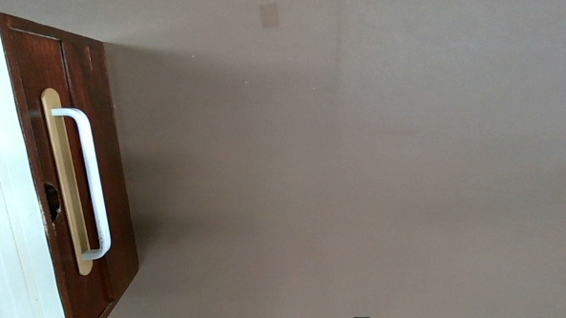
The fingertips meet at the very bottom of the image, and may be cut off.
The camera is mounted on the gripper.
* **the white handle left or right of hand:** left
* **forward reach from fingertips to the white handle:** 241 millimetres
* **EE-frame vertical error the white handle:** 62 millimetres up
